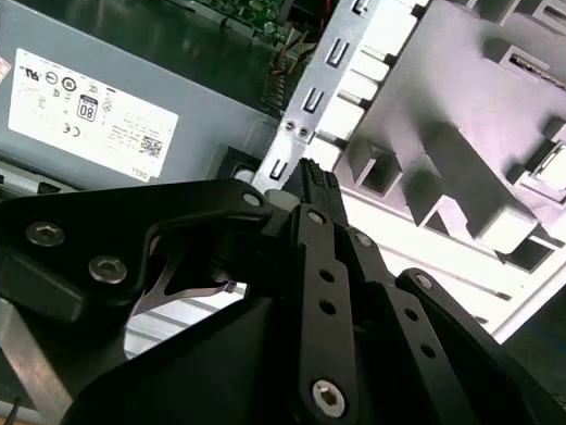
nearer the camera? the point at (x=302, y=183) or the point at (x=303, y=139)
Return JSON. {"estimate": "point at (x=302, y=183)"}
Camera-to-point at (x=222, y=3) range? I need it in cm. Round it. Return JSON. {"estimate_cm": 31}
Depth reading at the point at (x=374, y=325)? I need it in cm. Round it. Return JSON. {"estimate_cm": 10}
